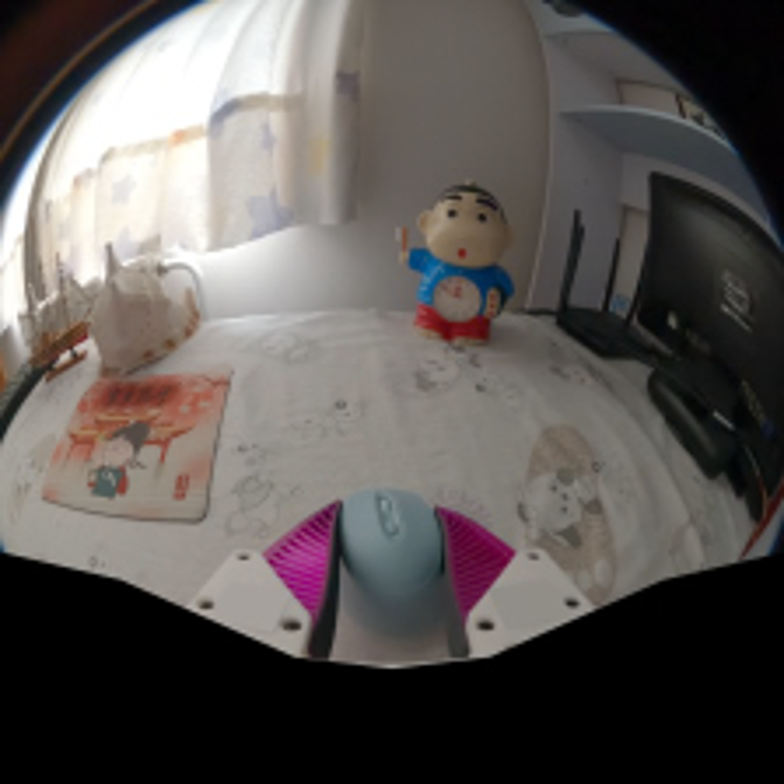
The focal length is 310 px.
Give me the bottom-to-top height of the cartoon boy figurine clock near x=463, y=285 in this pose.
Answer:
0.196 m
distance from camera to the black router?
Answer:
0.448 m
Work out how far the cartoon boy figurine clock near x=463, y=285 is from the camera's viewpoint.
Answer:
0.366 m
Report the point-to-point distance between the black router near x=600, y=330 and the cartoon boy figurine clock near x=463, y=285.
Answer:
0.294 m
